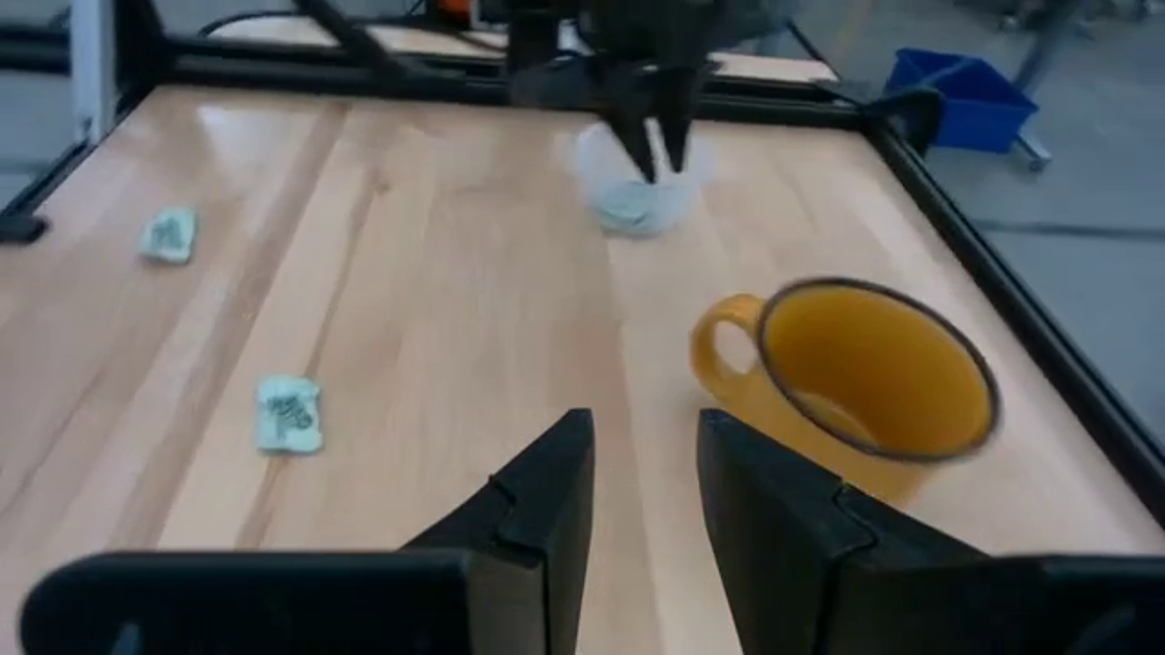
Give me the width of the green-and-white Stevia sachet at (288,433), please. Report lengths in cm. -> 3.1
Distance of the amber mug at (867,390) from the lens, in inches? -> 13.2
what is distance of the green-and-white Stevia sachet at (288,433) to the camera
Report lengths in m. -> 0.312
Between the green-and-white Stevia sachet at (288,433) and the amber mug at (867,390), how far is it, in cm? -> 32.2
